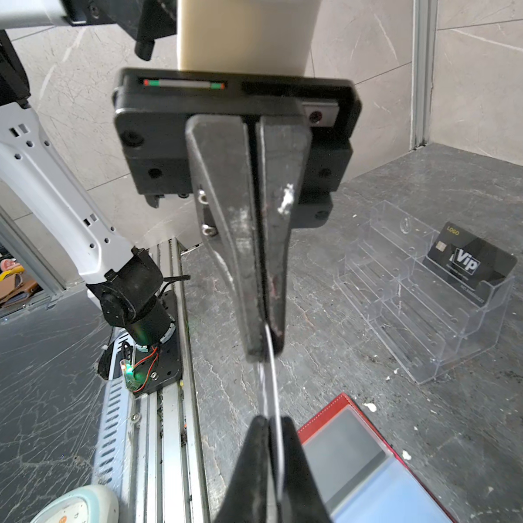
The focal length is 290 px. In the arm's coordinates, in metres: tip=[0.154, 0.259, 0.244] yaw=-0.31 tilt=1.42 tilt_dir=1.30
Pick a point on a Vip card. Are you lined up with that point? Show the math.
Vip card: pixel (470, 263)
Going straight down, the gripper lands: below the picture
Gap right in the picture ~ 0.190 m
Gap up in the picture ~ 0.205 m
Picture right, in the arm's axes = (cos(yaw), sin(yaw)) = (cos(-0.31), sin(-0.31)) = (0.952, -0.305)
Picture up, in the arm's axes = (-sin(yaw), cos(yaw)) = (0.305, 0.952)
Move = gap right * picture right + gap up * picture up = 0.190 * (0.952, -0.305) + 0.205 * (0.305, 0.952) = (0.243, 0.137) m
New position = tip + move = (0.154, 0.259) + (0.243, 0.137) = (0.397, 0.396) m
Length of the move = sqrt(0.243**2 + 0.137**2) = 0.279 m
Lined up (within 0.02 m)? 0.279 >= 0.02, so no
